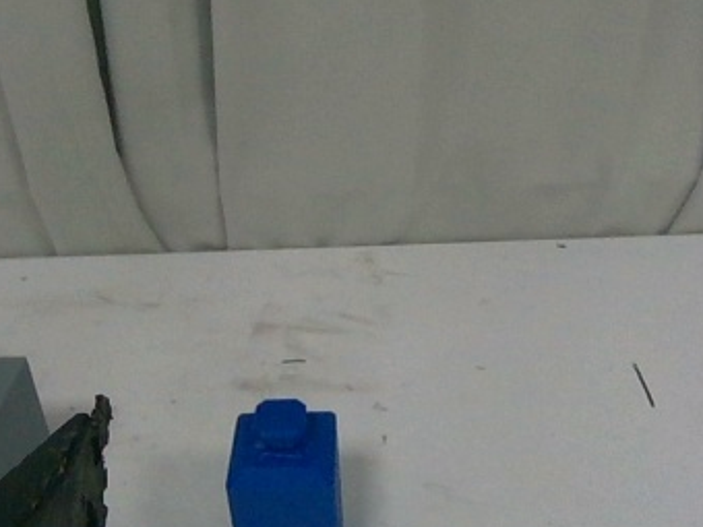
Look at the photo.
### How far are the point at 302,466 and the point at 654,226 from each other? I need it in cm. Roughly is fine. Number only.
39

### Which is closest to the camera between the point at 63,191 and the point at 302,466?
point at 302,466

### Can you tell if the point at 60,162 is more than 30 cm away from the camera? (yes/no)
Yes.

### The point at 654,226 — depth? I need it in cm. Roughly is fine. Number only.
62

